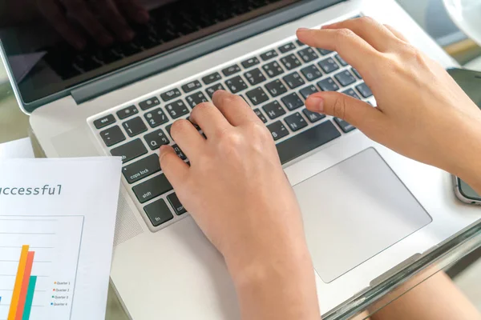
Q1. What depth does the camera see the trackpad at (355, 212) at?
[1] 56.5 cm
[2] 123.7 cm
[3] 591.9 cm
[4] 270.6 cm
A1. [1]

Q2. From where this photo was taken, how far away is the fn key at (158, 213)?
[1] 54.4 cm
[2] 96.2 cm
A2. [1]

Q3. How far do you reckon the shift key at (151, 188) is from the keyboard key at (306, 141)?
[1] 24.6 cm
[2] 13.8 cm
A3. [2]

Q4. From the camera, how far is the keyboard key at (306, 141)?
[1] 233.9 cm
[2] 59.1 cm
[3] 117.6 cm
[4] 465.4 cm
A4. [2]

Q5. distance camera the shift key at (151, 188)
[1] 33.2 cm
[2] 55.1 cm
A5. [2]

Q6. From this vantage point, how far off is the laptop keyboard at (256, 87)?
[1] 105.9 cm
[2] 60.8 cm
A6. [2]

